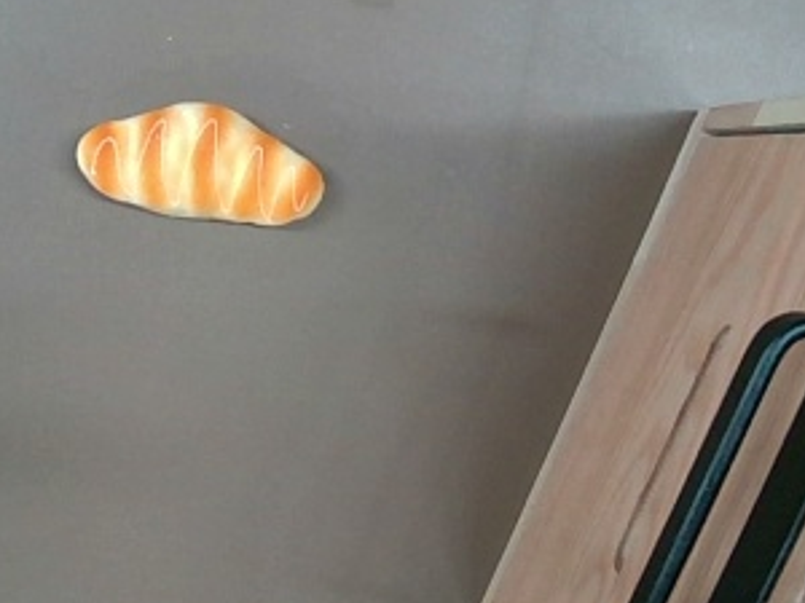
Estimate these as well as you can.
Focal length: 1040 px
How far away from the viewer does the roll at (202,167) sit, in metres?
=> 0.560 metres
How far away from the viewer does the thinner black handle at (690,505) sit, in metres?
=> 0.372 metres
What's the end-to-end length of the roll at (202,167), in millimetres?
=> 134 millimetres
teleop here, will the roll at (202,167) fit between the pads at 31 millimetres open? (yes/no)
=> no
